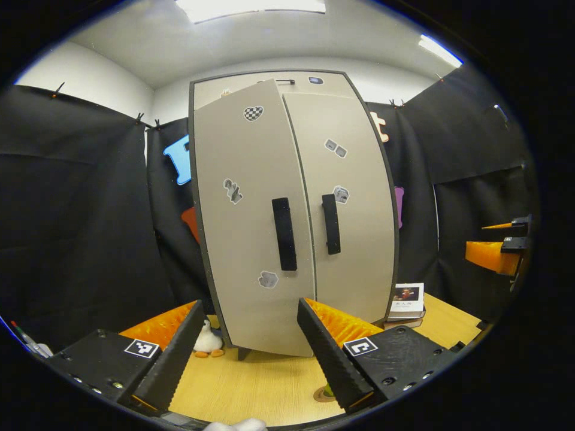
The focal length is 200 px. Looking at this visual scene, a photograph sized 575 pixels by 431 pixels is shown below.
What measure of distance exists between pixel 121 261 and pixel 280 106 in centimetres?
96.9

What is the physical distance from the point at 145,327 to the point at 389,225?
0.518 meters

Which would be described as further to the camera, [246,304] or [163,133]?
[163,133]

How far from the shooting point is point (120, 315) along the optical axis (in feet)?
1.697

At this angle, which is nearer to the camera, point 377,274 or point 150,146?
point 377,274

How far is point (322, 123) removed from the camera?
397mm

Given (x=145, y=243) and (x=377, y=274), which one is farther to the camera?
(x=145, y=243)

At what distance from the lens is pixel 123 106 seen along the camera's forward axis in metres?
0.905

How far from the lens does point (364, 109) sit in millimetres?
438

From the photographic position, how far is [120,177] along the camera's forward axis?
67.9 centimetres

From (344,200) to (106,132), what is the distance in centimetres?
110.6

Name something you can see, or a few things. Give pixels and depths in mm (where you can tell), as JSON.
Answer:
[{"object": "small penguin toy", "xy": [208, 342], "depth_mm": 546}, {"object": "tall grey cabinet", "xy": [287, 209], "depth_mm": 366}, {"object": "coaster", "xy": [320, 395]}]

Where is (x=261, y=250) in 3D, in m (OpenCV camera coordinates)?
(-0.053, 0.084, 0.393)

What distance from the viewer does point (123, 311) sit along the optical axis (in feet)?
1.783

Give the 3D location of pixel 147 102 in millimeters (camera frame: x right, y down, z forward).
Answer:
(-1310, -1337, 1205)

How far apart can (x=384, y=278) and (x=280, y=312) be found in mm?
297

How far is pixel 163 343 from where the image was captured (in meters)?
0.064

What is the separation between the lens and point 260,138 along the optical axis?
0.379m
